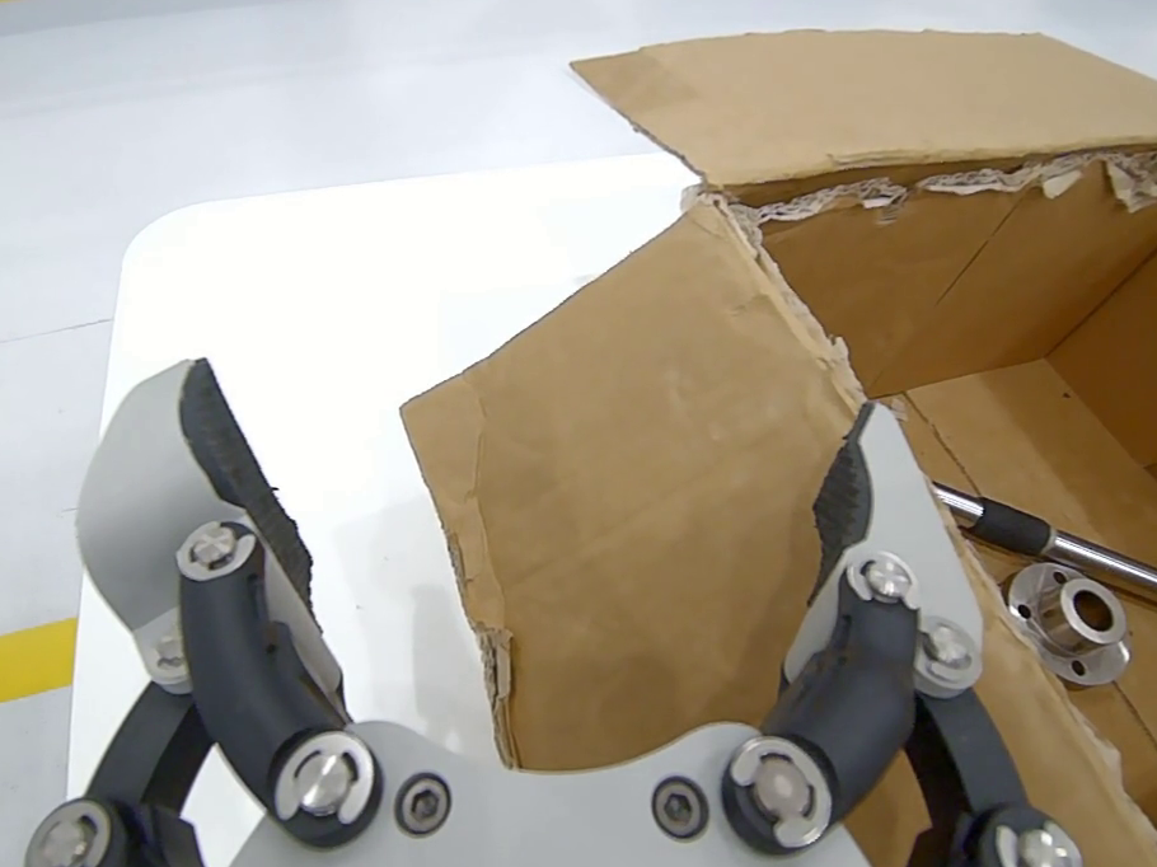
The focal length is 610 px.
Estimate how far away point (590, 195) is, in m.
0.433
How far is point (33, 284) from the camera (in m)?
1.176
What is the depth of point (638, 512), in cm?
13.4
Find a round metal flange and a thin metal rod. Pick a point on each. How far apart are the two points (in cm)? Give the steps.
Round metal flange: at (1073, 621), depth ≈ 24.9 cm
Thin metal rod: at (1078, 557), depth ≈ 27.6 cm
Offset in the image plane ≈ 3.2 cm
Depth offset = 27.6 - 24.9 = 2.7 cm
Total distance = sqrt(offset in the image plane^2 + depth offset^2) = sqrt(3.2^2 + 2.7^2) = 4.2 cm
